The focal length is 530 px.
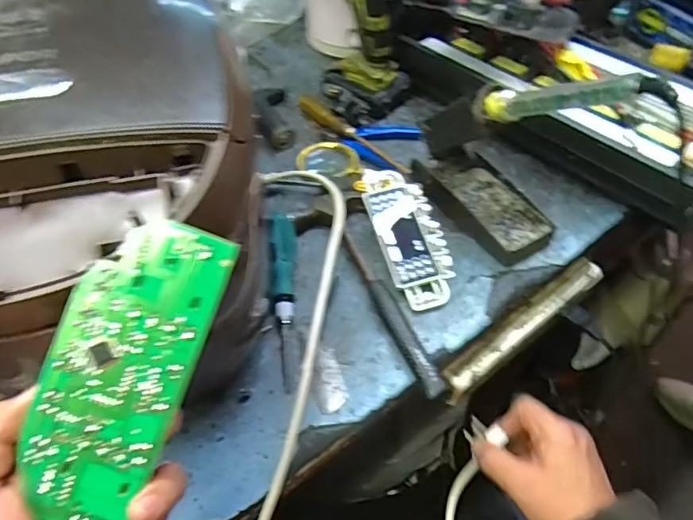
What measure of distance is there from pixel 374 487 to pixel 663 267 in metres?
0.86

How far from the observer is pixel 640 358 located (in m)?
1.27

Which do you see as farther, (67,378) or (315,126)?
(315,126)

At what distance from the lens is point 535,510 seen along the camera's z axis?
43.4 centimetres

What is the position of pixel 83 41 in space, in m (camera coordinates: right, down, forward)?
(-0.161, -0.134, 0.324)

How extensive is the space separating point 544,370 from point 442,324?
0.95 meters

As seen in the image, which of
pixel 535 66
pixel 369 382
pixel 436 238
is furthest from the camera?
pixel 535 66

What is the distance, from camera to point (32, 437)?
246mm

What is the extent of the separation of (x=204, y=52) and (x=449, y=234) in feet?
1.04

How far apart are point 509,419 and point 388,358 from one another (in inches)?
5.37

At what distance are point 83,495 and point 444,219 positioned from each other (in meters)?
0.43

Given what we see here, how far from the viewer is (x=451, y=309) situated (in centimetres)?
49.8

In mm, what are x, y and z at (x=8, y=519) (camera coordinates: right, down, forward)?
(-148, 114, 230)

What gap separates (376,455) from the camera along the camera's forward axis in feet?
2.84

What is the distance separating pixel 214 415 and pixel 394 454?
21.39 inches

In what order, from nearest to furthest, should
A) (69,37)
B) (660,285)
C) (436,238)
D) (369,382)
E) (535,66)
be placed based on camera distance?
(69,37)
(369,382)
(436,238)
(535,66)
(660,285)

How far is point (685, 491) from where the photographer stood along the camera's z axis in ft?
3.98

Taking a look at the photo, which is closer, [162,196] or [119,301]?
[119,301]

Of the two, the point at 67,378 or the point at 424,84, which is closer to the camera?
the point at 67,378

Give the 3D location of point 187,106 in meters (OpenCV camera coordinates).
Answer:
(-0.091, -0.089, 0.303)

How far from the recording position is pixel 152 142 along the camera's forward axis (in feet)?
0.95

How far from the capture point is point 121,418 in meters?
0.25

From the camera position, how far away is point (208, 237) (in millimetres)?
250
